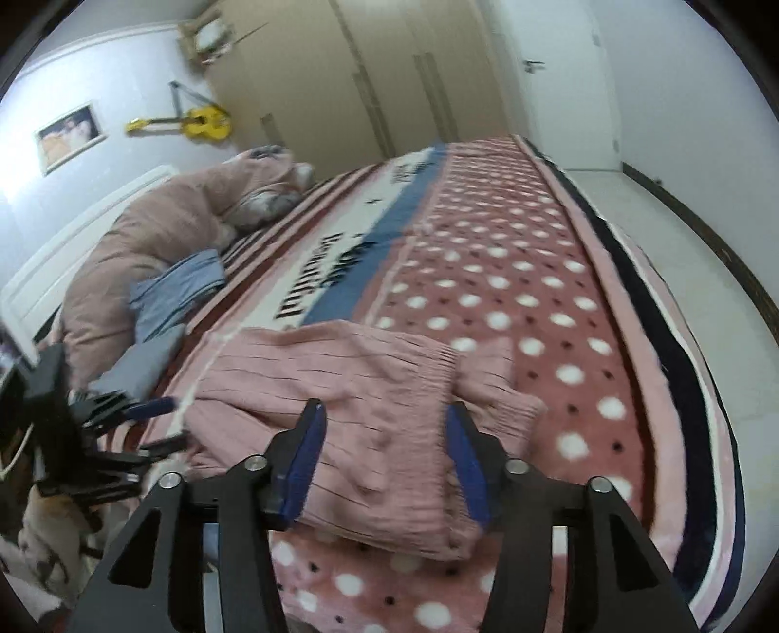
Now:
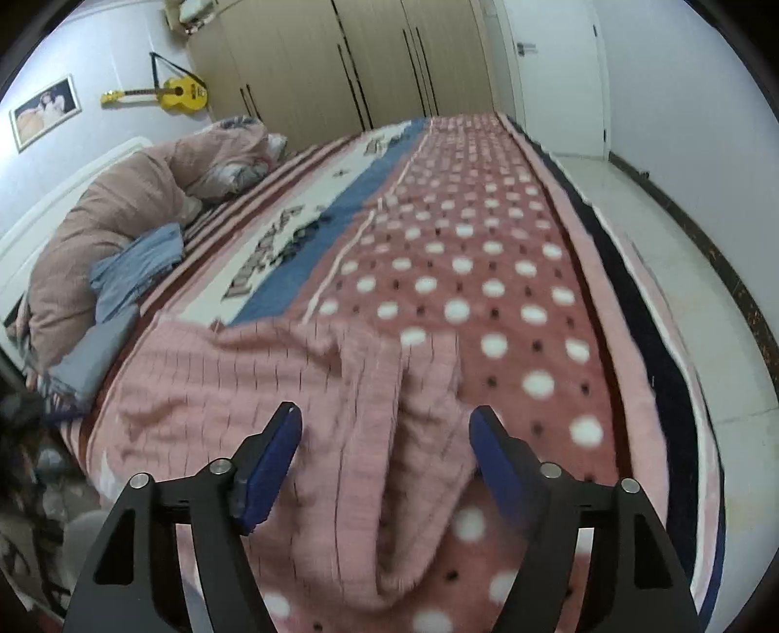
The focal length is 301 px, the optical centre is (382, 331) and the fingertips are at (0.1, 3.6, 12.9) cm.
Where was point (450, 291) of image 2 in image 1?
[490, 304]
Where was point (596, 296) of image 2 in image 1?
[613, 302]
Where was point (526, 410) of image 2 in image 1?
[561, 395]
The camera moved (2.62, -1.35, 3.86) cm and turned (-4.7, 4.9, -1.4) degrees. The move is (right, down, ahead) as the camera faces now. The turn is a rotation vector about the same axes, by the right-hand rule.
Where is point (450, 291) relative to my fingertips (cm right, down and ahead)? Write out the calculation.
Same point in image 1: (490, 304)
Lens distortion: too large to triangulate
Estimated depth: about 24.6 cm
Right of the camera = (x - centre x) * depth / focal length = (450 - 382) * 24.6 / 301 = 5.6 cm
Down from the camera = (y - centre y) * depth / focal length = (291 - 331) * 24.6 / 301 = -3.3 cm
From the fingertips = (right, down, depth) - fingertips = (5.6, -3.3, 24.6) - (0.1, 3.6, 12.9) = (5.5, -6.9, 11.7) cm
Between the fingers? no
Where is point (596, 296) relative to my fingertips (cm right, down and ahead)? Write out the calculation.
Same point in image 1: (613, 302)
Lens distortion: too large to triangulate
Estimated depth: about 20.3 cm
Right of the camera: about 17.9 cm
Down from the camera: about -3.0 cm
From the fingertips = (right, down, depth) - fingertips = (17.9, -3.0, 20.3) - (0.1, 3.6, 12.9) = (17.8, -6.6, 7.4) cm
Between the fingers? no
